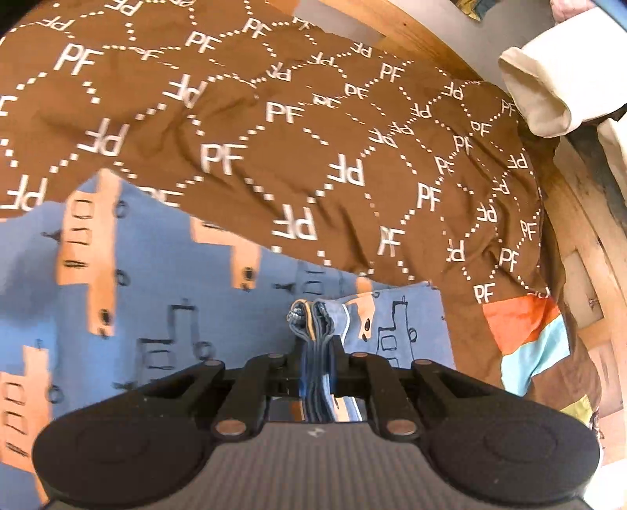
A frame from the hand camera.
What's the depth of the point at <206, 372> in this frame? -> Roughly 8.4cm
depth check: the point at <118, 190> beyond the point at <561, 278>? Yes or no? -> No
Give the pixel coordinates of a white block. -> White block not visible
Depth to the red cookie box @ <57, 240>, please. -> Not visible
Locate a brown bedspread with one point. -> <294, 156>
